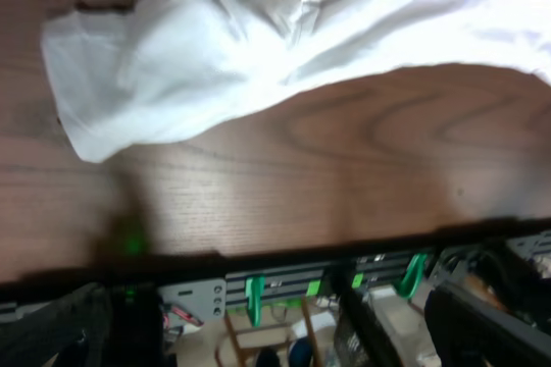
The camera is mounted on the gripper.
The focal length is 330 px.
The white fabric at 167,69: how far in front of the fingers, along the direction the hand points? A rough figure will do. Along the gripper's pointing direction, the white fabric at 167,69 lies ahead of the fingertips by 0.16 m.
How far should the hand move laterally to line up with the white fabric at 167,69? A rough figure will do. Measured left/right from the fingertips, the white fabric at 167,69 sits 0.07 m to the left.
